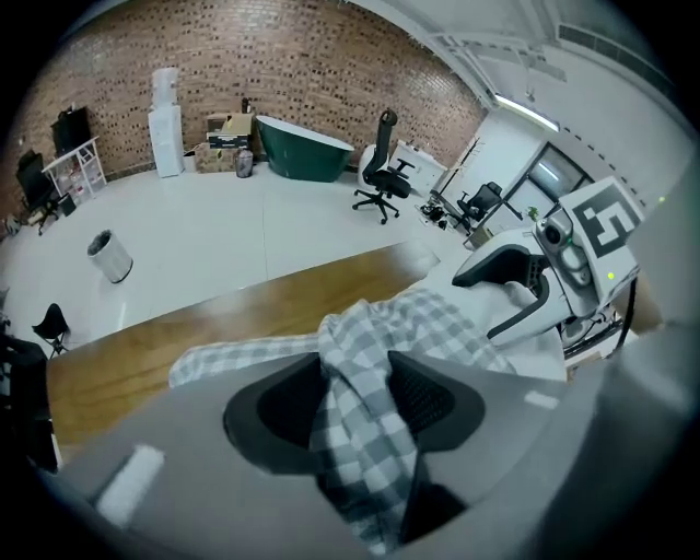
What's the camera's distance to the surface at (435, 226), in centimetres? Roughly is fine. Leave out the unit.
264
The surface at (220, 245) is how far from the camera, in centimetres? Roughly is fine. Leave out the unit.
105
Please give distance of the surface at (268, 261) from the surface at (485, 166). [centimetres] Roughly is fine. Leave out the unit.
474
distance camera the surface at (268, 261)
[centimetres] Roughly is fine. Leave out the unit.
113
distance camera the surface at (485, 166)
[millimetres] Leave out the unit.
2864
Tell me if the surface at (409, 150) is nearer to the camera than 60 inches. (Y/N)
N
